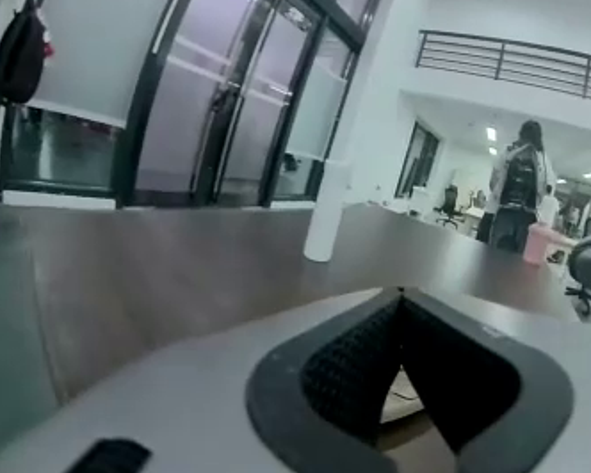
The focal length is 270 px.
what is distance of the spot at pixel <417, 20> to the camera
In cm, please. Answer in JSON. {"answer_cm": 326.1}
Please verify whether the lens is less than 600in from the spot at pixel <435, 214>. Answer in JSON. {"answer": true}
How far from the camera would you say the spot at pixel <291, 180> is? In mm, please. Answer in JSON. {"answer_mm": 3626}
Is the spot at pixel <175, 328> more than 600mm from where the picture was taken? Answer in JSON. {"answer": false}
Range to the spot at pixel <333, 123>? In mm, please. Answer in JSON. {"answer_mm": 3655}
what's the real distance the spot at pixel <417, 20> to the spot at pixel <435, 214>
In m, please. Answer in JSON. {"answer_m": 4.629}
